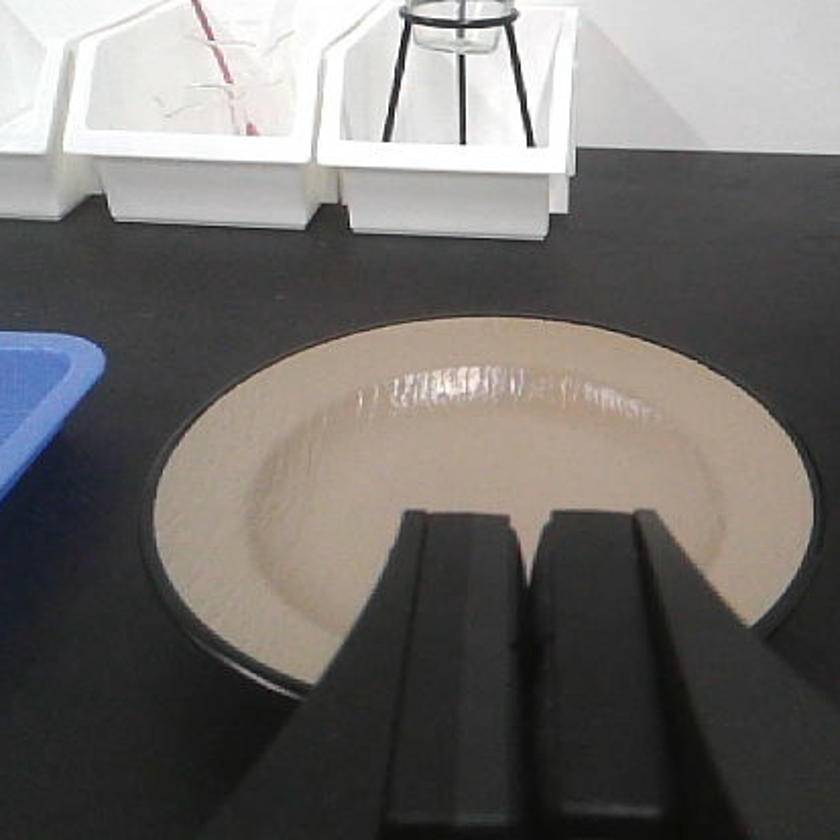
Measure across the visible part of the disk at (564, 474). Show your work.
Real size ≈ 21.7 cm
Edge pixels: (154, 530), (795, 444)
Size in pixels = sqrt((795 - 154)^2 + (530 - 444)^2) = 647 px
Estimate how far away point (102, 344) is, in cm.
51.9
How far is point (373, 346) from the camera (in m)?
0.424
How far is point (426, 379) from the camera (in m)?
0.419
